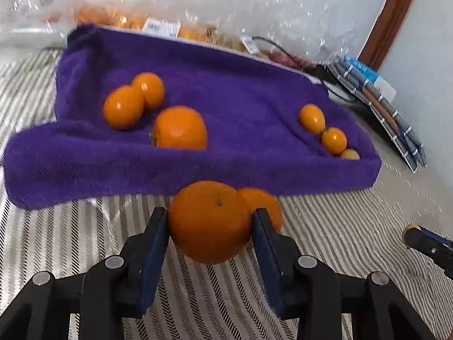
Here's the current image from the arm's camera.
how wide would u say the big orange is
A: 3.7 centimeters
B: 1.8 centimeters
A

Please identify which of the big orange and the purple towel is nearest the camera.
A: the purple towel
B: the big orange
B

